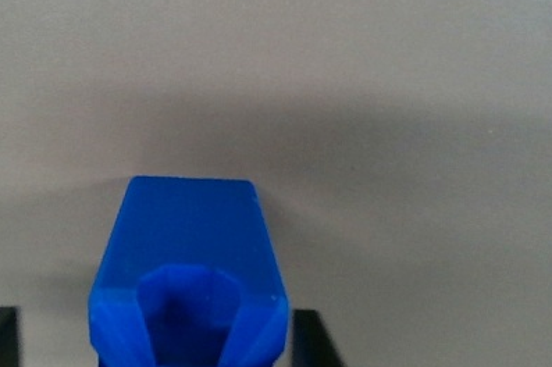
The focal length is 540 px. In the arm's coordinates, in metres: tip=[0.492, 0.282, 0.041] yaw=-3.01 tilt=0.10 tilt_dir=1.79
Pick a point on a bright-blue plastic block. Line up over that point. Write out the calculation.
Bright-blue plastic block: pixel (187, 296)
Spot straight below the gripper: (164, 314)
Error right in the picture ≈ 0.007 m
Error up in the picture ≈ 0.018 m
Picture right, in the arm's axes = (cos(yaw), sin(yaw)) = (cos(-3.01), sin(-3.01)) = (-0.991, -0.131)
Picture up, in the arm's axes = (-sin(yaw), cos(yaw)) = (0.131, -0.991)
Move = error right * picture right + error up * picture up = 0.007 * (-0.991, -0.131) + 0.018 * (0.131, -0.991) = (-0.005, -0.019) m
New position = tip + move = (0.492, 0.282) + (-0.005, -0.019) = (0.487, 0.263) m
Distance to move = sqrt((-0.005)^2 + (-0.019)^2) = 0.01965 m
Lined up before the move (within 0.02 m)? 0.01965 < 0.02, so yes
